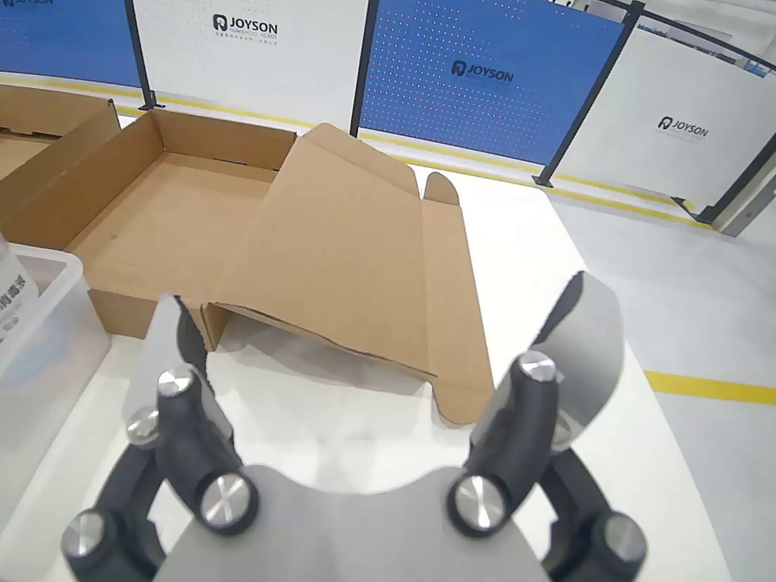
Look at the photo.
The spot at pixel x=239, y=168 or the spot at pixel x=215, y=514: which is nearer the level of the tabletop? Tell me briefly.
The one that's lower is the spot at pixel x=239, y=168.
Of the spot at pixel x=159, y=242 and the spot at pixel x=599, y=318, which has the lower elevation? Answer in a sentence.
Of the spot at pixel x=159, y=242 and the spot at pixel x=599, y=318, the spot at pixel x=159, y=242 is lower.
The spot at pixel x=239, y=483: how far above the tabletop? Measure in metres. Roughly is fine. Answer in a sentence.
Relative to the tabletop, the height of the spot at pixel x=239, y=483 is 0.21 m.
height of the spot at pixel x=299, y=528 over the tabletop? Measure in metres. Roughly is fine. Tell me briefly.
The spot at pixel x=299, y=528 is 0.21 m above the tabletop.
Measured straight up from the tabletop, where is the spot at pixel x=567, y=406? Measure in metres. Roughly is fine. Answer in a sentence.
Measured up from the tabletop, the spot at pixel x=567, y=406 is at 0.21 m.
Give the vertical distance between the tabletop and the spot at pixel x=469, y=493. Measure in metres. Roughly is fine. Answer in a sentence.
Measured up from the tabletop, the spot at pixel x=469, y=493 is at 0.22 m.
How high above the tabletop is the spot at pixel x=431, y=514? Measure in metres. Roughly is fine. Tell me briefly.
The spot at pixel x=431, y=514 is 0.22 m above the tabletop.
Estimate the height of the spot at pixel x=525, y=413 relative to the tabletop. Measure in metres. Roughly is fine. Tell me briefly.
The spot at pixel x=525, y=413 is 0.22 m above the tabletop.
